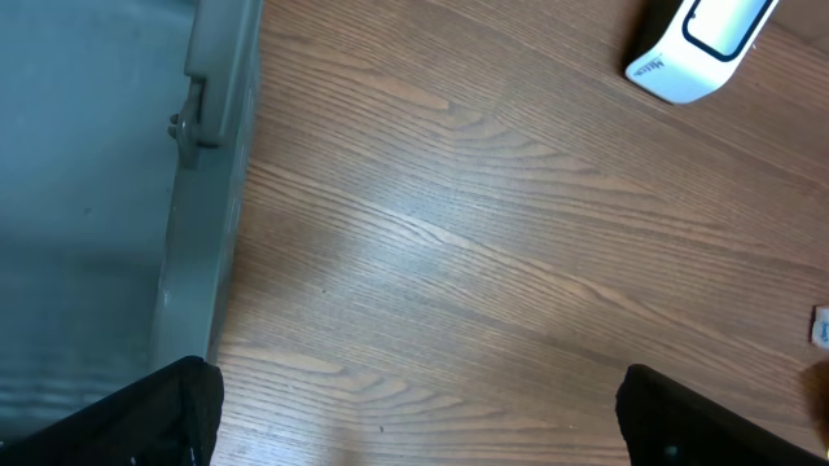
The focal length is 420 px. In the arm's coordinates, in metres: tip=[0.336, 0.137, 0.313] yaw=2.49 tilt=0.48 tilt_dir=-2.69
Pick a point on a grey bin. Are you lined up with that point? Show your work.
Grey bin: pixel (122, 193)
Where the gripper would land: (339, 259)
Offset right in the image: about -0.185 m
Offset up in the image: about 0.060 m
Image right, in the arm's axes = (cos(yaw), sin(yaw)) = (cos(2.49), sin(2.49)) = (-0.795, 0.606)
Image up, in the arm's axes = (-sin(yaw), cos(yaw)) = (-0.606, -0.795)
Move = offset right * image right + offset up * image up = -0.185 * (-0.795, 0.606) + 0.060 * (-0.606, -0.795) = (0.111, -0.160) m
New position = tip + move = (0.336, 0.137) + (0.111, -0.160) = (0.447, -0.023) m
Length of the move = sqrt(0.111^2 + (-0.160)^2) = 0.195 m
Lined up (within 0.02 m)? 0.195 >= 0.02, so no
